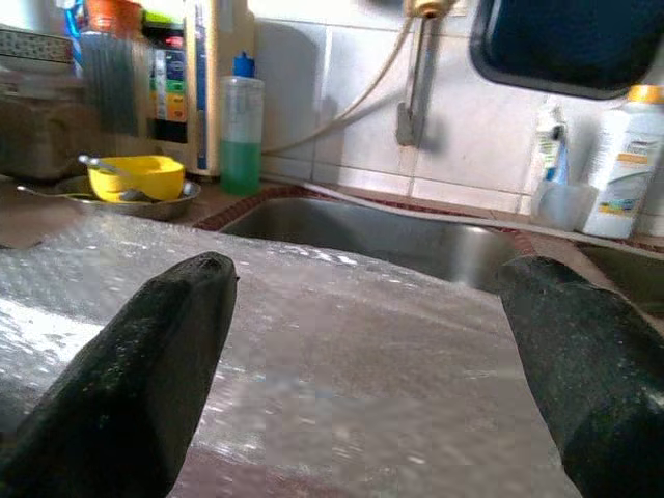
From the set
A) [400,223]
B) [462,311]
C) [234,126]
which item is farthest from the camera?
[400,223]

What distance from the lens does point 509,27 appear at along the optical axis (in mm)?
616

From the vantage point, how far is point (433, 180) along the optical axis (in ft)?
2.477

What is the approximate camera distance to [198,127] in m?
0.630

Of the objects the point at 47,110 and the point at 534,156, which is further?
the point at 534,156

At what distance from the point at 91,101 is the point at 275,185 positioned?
297mm

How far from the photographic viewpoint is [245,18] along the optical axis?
654mm

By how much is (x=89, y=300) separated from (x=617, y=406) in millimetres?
316

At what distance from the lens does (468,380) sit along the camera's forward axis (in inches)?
9.76

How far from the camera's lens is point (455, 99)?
70.5 centimetres

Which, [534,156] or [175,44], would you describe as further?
[534,156]

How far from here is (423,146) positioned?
0.741 m

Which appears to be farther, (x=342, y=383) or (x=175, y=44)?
(x=175, y=44)

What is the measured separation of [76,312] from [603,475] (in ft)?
1.000

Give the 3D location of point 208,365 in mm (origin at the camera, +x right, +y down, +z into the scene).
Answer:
(-25, 25, 84)

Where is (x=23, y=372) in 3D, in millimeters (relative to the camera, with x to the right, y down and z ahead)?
(-205, 87, 276)

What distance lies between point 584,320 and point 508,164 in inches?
28.20

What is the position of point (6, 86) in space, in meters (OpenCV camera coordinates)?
(-0.415, -0.200, 0.533)

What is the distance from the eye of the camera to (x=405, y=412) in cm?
22.7

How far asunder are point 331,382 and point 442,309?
0.120 m

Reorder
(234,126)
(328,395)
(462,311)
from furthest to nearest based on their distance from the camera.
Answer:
(234,126)
(462,311)
(328,395)

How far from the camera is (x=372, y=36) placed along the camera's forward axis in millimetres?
705

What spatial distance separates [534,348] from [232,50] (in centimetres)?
65.4
